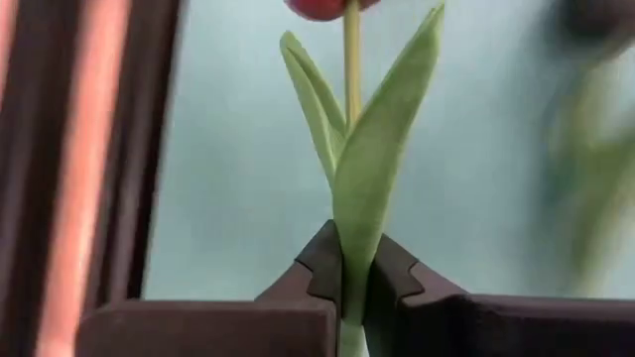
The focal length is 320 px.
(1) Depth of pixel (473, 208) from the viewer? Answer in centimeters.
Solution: Looks like 13.2 cm.
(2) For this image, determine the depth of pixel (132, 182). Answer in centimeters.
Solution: Estimated at 13.7 cm.
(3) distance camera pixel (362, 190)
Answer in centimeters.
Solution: Depth: 8.0 cm.
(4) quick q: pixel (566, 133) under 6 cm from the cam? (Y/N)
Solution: N.
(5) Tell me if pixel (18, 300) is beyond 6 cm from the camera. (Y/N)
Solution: Y.
